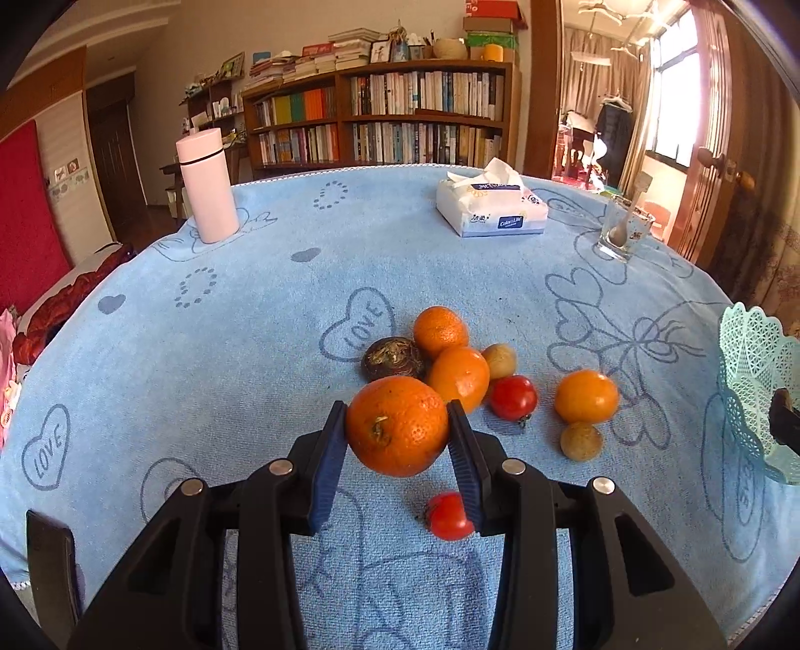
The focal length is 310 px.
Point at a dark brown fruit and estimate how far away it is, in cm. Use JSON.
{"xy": [394, 358], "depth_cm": 18.9}
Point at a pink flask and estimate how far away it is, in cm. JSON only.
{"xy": [208, 185], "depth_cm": 31.1}
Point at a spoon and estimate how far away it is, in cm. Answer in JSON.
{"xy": [623, 230], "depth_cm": 30.7}
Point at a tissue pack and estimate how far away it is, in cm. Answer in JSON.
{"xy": [493, 208], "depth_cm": 32.3}
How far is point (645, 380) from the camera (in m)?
0.19
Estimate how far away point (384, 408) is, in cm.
10.0
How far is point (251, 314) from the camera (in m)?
0.25
